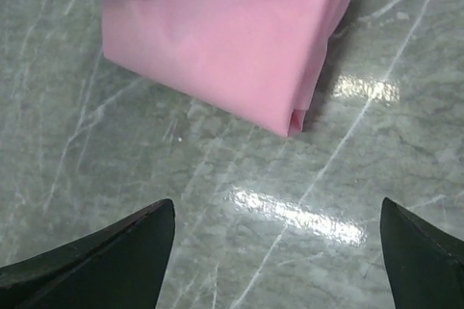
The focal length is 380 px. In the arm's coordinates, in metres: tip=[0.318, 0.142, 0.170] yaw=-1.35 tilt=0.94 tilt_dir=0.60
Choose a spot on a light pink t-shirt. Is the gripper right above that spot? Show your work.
Light pink t-shirt: at (233, 21)
Going straight down, the gripper lands at: (377, 182)
Gap right in the image ≈ -0.102 m
Gap up in the image ≈ 0.125 m
Image right, in the arm's axes = (cos(yaw), sin(yaw)) = (cos(-1.35), sin(-1.35)) = (0.219, -0.976)
Image up, in the arm's axes = (-sin(yaw), cos(yaw)) = (0.976, 0.219)
Move = gap right · image right + gap up · image up = -0.102 · (0.219, -0.976) + 0.125 · (0.976, 0.219) = (0.100, 0.127) m
Target = tip + move = (0.318, 0.142) + (0.100, 0.127) = (0.418, 0.269) m
Distance to move = √(0.100² + 0.127²) = 0.162 m
Lined up (within 0.02 m)? 0.162 ≥ 0.02, so no
